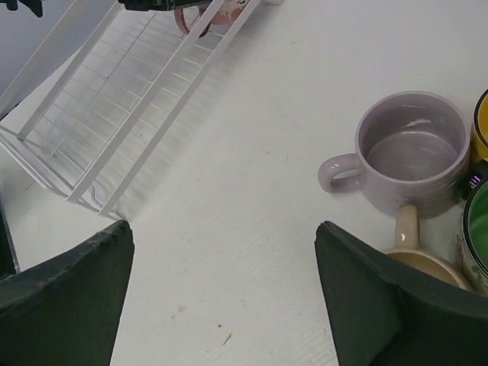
Measured across, the lilac mug at [410, 160] comes to 3.6 in.
The beige mug at [408, 252] and the lilac mug at [410, 160] differ in depth, and the closer of them is the beige mug.
Measured in 3D, the distance from the lilac mug at [410, 160] to the beige mug at [408, 252] is 5.6 in.
